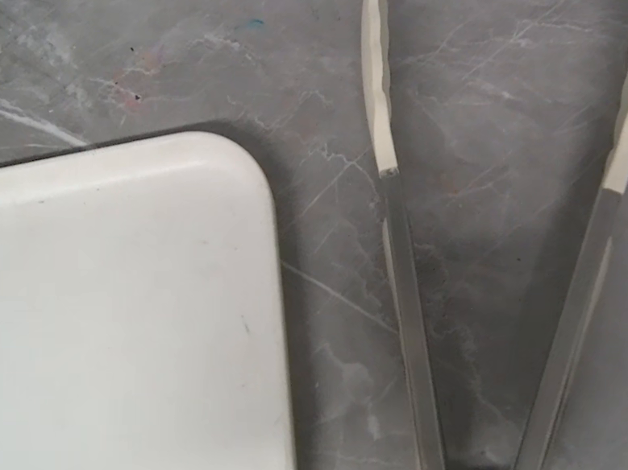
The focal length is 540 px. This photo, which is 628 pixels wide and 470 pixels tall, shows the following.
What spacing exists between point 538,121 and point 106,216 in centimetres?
17.8

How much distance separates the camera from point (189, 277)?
217mm

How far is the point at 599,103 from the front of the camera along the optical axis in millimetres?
202

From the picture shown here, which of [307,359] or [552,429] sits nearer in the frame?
[552,429]

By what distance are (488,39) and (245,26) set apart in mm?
107

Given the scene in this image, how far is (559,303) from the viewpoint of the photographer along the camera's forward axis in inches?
7.26

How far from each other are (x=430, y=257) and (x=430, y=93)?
65mm

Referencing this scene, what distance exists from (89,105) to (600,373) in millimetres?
236

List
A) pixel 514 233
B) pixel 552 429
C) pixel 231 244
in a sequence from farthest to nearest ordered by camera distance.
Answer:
pixel 231 244
pixel 514 233
pixel 552 429

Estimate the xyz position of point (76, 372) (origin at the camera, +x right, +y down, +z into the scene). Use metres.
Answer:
(-0.089, 0.049, 0.217)

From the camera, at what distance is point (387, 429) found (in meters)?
0.187

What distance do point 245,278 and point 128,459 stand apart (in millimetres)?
74

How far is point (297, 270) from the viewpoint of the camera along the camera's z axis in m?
0.211

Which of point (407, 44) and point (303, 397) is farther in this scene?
point (407, 44)

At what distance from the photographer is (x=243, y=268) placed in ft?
0.697

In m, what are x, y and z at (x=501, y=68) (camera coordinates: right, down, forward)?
(0.077, -0.064, 0.216)

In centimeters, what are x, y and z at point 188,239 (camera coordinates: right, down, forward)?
(-4.8, 0.2, 22.2)

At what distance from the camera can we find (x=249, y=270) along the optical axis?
211 mm

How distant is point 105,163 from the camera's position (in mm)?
233

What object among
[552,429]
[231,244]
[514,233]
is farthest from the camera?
[231,244]

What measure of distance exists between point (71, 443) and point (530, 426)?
164mm

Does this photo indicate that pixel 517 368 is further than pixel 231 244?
No

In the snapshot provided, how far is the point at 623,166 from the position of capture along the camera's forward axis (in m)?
0.167
